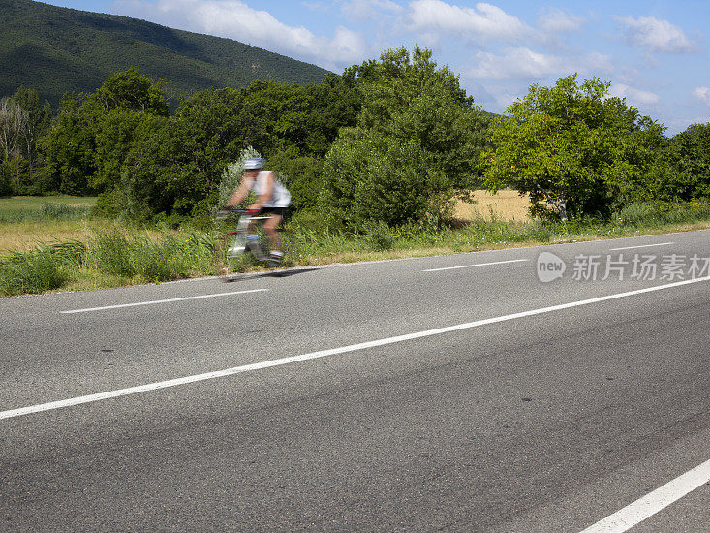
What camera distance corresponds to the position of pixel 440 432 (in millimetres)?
3668

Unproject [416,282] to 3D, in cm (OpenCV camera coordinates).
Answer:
(95, 25, 910)

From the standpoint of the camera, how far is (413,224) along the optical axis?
2950cm

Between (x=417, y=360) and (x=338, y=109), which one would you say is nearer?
(x=417, y=360)

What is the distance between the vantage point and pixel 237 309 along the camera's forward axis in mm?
7062

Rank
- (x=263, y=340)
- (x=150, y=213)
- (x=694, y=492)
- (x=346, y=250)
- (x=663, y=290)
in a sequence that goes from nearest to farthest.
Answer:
1. (x=694, y=492)
2. (x=263, y=340)
3. (x=663, y=290)
4. (x=346, y=250)
5. (x=150, y=213)

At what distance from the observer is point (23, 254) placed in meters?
9.16

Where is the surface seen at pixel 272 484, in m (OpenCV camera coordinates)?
(-0.43, 1.14, 3.06)

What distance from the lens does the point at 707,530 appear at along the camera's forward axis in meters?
2.69

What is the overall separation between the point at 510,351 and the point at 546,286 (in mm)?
3718

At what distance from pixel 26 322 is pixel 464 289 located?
5.58 m

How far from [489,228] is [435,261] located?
5083mm

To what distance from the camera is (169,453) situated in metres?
3.39

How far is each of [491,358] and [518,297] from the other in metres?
2.88

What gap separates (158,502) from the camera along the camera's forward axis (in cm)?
290

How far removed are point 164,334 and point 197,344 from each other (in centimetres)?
55

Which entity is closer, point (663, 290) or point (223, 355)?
point (223, 355)

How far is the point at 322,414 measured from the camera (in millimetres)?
3944

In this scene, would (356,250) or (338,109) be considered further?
(338,109)

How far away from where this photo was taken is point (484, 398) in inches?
167

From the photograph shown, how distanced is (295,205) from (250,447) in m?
47.2

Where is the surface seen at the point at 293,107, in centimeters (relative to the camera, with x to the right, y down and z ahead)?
(-699, -1830, 6724)

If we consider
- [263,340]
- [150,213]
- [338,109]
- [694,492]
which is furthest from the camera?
[338,109]
